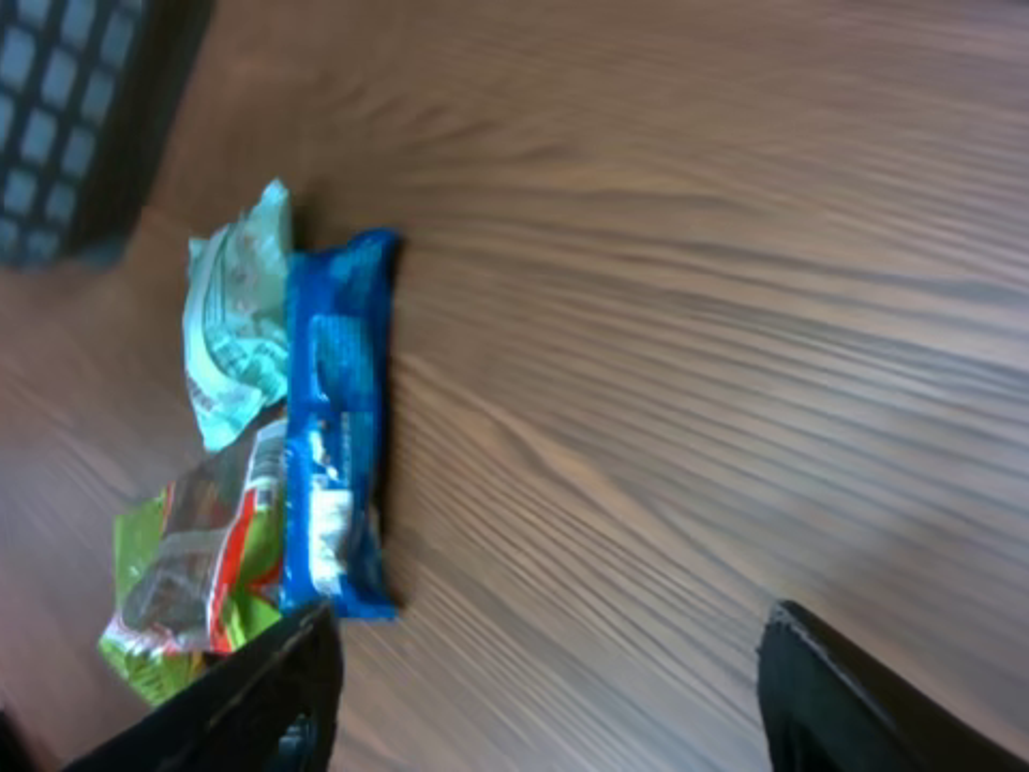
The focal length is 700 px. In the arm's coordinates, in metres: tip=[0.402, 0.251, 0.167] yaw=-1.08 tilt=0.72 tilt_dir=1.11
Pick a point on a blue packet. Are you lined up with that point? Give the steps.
Blue packet: at (341, 277)
Going straight down, the gripper lands at: (770, 542)
Offset right in the picture ≈ -0.188 m
Offset up in the picture ≈ 0.115 m
Picture right, in the arm's axes = (cos(yaw), sin(yaw)) = (cos(-1.08), sin(-1.08)) = (0.471, -0.882)
Picture up, in the arm's axes = (-sin(yaw), cos(yaw)) = (0.882, 0.471)
Move = offset right × picture right + offset up × picture up = -0.188 × (0.471, -0.882) + 0.115 × (0.882, 0.471) = (0.013, 0.220) m
New position = tip + move = (0.402, 0.251) + (0.013, 0.220) = (0.415, 0.471) m
Distance to move = √(0.013² + 0.220²) = 0.220 m
Lined up (within 0.02 m)? 0.220 ≥ 0.02, so no
